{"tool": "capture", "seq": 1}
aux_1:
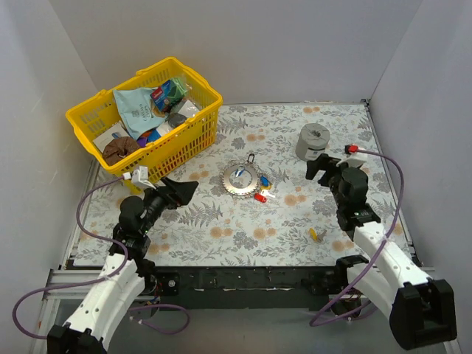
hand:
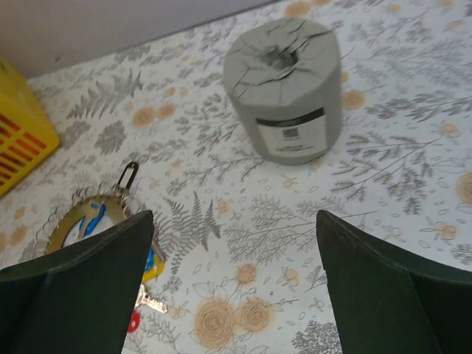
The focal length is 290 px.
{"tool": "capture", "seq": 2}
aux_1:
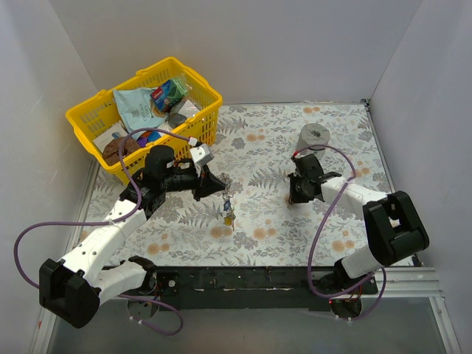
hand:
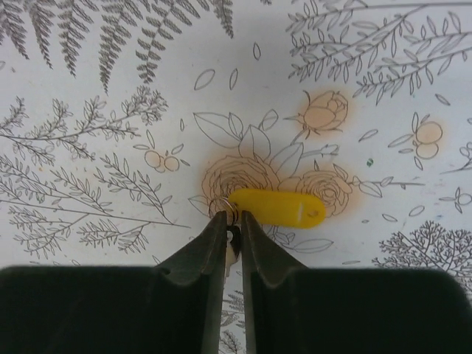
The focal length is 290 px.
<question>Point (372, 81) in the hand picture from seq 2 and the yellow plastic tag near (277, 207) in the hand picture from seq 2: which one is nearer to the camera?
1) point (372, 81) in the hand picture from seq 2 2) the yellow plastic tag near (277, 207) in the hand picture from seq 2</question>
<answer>1) point (372, 81) in the hand picture from seq 2</answer>
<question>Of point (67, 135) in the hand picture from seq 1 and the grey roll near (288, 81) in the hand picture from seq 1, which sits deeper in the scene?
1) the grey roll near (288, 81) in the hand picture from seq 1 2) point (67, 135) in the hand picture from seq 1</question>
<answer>2) point (67, 135) in the hand picture from seq 1</answer>
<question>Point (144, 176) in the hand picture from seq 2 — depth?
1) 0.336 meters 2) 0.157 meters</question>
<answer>2) 0.157 meters</answer>
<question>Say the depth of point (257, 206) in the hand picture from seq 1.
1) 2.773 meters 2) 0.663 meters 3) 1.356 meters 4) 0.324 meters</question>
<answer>4) 0.324 meters</answer>
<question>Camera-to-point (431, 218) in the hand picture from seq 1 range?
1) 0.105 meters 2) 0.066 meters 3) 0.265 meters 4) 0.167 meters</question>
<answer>3) 0.265 meters</answer>
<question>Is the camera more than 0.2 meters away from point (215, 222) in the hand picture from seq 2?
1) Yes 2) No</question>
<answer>2) No</answer>
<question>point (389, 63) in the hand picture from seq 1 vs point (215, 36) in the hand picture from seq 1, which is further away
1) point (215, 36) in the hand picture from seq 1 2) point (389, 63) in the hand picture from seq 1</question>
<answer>1) point (215, 36) in the hand picture from seq 1</answer>
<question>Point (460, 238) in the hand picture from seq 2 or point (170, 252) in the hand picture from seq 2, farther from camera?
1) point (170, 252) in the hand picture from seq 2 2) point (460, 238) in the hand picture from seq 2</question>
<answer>1) point (170, 252) in the hand picture from seq 2</answer>
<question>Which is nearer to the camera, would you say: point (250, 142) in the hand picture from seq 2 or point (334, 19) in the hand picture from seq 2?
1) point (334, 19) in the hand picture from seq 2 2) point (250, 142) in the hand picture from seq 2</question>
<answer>1) point (334, 19) in the hand picture from seq 2</answer>
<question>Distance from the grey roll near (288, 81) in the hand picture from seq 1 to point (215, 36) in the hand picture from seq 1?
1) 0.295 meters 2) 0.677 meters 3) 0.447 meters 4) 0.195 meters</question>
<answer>1) 0.295 meters</answer>
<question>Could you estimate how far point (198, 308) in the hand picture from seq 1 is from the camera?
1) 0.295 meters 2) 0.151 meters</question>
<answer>1) 0.295 meters</answer>
